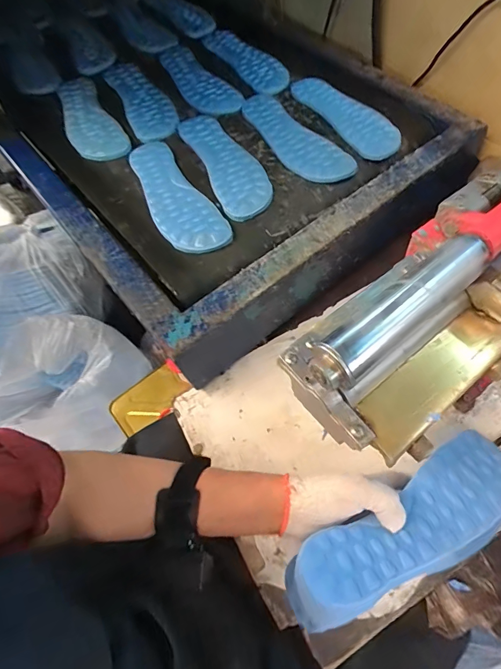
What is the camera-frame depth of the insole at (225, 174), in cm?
59.8
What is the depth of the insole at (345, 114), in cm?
64.4
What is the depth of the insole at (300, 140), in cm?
61.8
